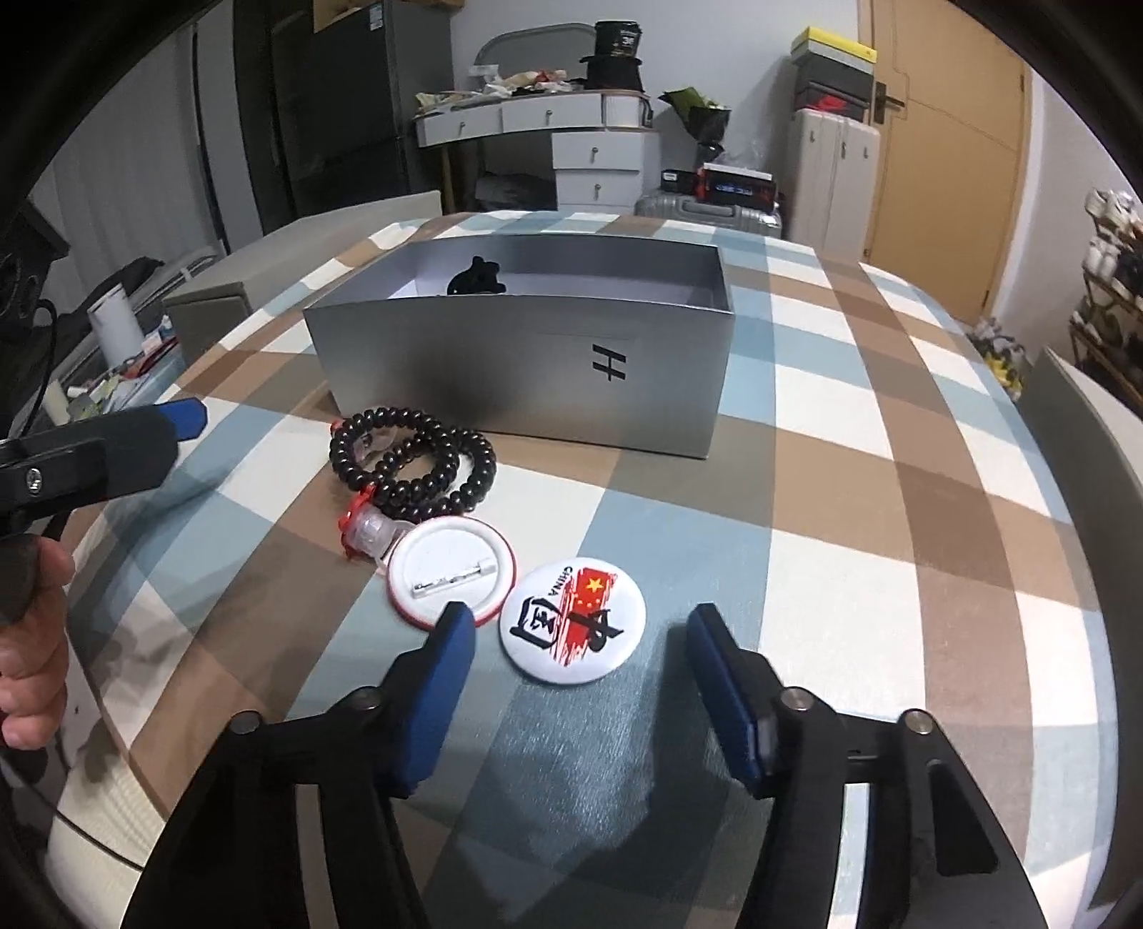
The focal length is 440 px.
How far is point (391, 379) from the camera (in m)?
0.17
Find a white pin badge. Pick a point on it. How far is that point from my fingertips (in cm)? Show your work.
Where the fingertips would meet: at (587, 618), depth: about 12.9 cm
White pin badge: at (573, 620), depth: about 12.0 cm
Forward = object depth - fingertip depth = 12.0 - 12.9 = -0.9 cm
Right of the fingertips: about -0.4 cm
Down from the fingertips: about -0.2 cm
Distance = sqrt(forward^2 + right^2 + down^2) = sqrt((-0.9)^2 + (-0.4)^2 + (-0.2)^2) = 1.0 cm
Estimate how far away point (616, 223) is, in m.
0.46
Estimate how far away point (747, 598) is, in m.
0.13
